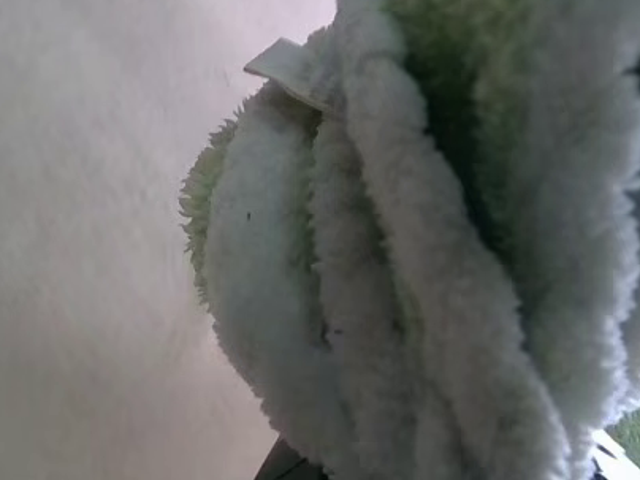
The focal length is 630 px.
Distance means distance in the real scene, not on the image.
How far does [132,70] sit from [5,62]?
0.138 feet

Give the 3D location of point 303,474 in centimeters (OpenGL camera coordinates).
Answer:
(-0.2, -2.3, -6.0)

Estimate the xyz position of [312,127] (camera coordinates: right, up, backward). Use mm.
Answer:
(-1, 12, -68)

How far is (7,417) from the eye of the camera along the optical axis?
0.134 m

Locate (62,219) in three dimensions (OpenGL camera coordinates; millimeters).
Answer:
(-64, 5, -161)

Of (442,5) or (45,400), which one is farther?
(45,400)

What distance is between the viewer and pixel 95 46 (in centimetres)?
18.8

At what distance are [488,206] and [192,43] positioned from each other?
190mm

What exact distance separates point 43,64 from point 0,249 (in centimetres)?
5.5

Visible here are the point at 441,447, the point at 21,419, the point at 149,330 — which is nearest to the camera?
the point at 441,447

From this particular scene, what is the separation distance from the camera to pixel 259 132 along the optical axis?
0.224 ft

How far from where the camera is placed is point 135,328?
0.557ft

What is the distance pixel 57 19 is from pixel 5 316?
86 mm

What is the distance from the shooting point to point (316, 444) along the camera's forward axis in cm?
5.9

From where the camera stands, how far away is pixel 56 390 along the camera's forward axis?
14.5cm

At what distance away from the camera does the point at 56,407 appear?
0.472ft

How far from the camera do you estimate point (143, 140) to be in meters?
0.193

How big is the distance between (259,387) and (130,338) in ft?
0.384

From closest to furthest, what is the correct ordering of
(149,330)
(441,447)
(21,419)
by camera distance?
(441,447)
(21,419)
(149,330)

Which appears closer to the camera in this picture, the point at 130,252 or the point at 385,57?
the point at 385,57

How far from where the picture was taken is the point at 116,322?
6.52 inches

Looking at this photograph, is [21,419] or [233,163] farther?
[21,419]

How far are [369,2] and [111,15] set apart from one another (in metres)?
0.157
